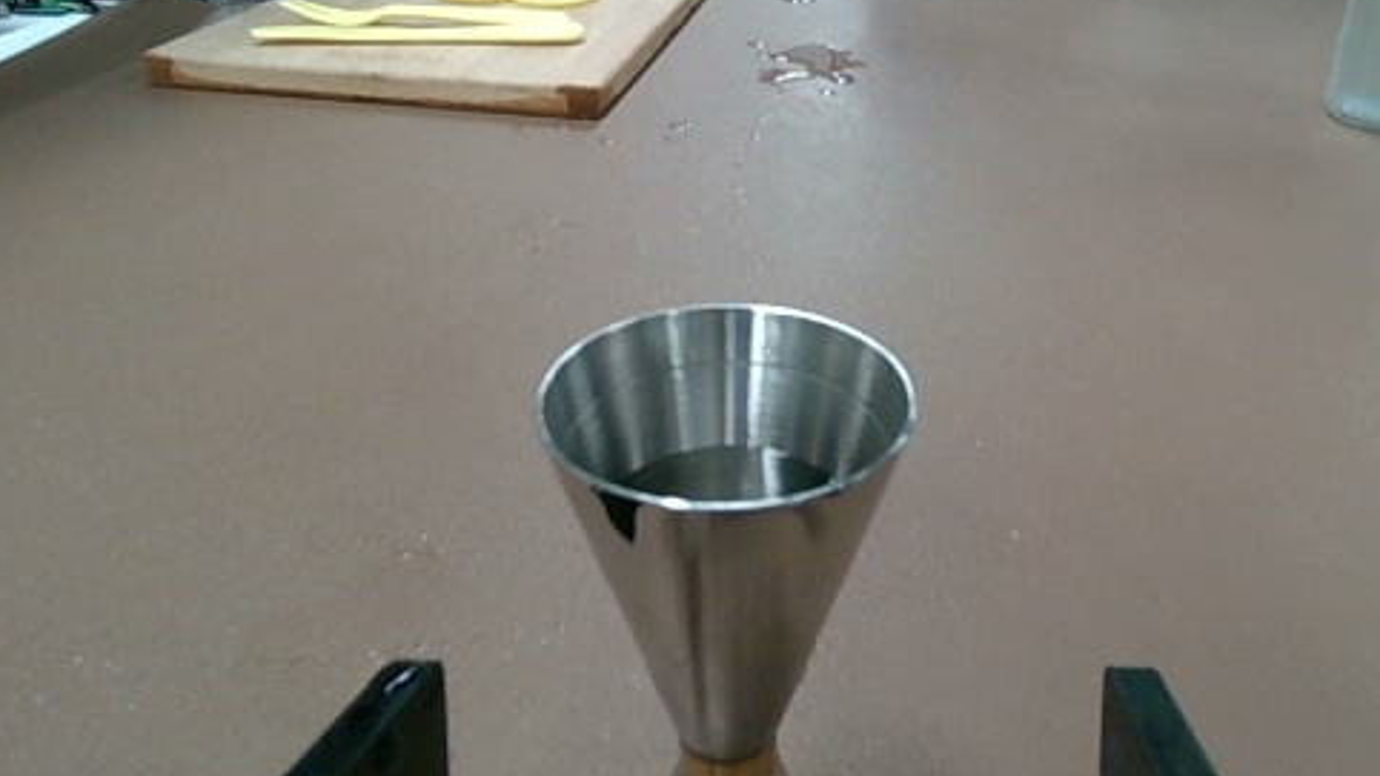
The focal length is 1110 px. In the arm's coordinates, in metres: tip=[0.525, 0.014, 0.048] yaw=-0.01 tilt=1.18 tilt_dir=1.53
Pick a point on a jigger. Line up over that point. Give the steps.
Jigger: at (728, 442)
Spot straight below the gripper: (777, 765)
Offset right in the image ≈ -0.008 m
Offset up in the image ≈ 0.014 m
Image right, in the arm's axes = (cos(yaw), sin(yaw)) = (cos(-0.01), sin(-0.01)) = (1.000, -0.010)
Image up, in the arm's axes = (-sin(yaw), cos(yaw)) = (0.010, 1.000)
Move = offset right * image right + offset up * image up = -0.008 * (1.000, -0.010) + 0.014 * (0.010, 1.000) = (-0.008, 0.014) m
Goal = tip + move = (0.525, 0.014) + (-0.008, 0.014) = (0.517, 0.028) m
Distance to move = sqrt((-0.008)^2 + 0.014^2) = 0.016 m
Lined up to begin with (within 0.02 m)? 0.016 < 0.02, so yes
